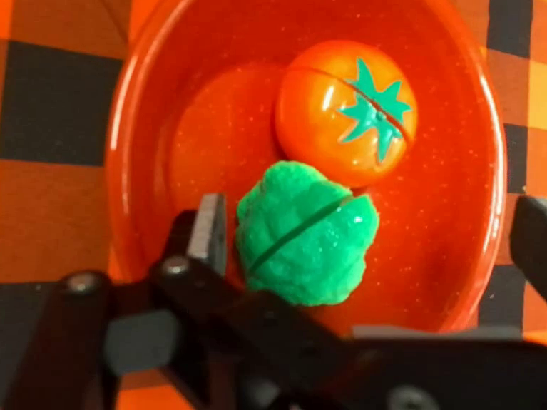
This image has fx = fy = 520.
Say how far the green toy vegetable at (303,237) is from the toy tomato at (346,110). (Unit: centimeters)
around 5.1 centimetres

